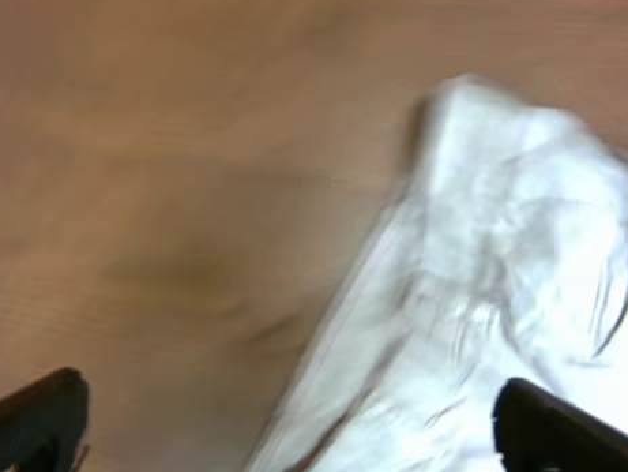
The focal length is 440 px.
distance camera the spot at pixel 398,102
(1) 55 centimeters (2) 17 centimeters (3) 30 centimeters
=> (3)
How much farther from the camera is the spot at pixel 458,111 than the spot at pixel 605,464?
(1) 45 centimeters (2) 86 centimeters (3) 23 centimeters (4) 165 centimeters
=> (3)
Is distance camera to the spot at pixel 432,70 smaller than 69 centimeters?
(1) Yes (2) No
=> (1)
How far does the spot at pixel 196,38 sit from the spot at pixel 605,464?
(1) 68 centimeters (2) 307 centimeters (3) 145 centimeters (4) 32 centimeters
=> (4)
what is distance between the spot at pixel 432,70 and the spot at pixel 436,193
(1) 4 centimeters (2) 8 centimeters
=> (2)
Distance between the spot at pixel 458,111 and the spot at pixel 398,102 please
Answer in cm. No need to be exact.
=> 4 centimeters
